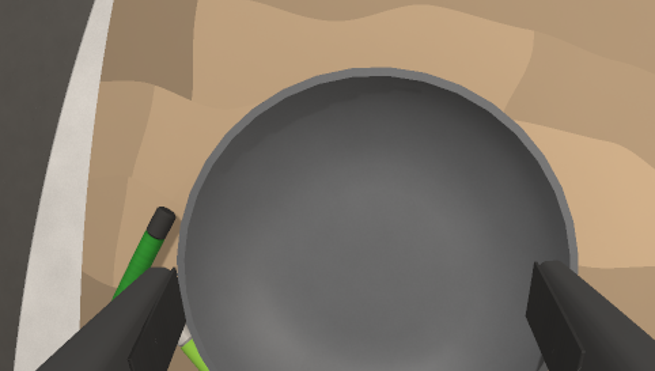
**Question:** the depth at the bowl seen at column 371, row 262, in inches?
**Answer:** 8.5 inches

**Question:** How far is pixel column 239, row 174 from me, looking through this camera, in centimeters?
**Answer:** 20.8 centimeters

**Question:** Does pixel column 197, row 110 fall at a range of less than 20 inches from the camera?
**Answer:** yes

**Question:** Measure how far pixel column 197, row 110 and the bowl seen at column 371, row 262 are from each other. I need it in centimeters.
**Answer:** 9.2 centimeters

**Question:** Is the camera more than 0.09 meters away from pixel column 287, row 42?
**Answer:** yes

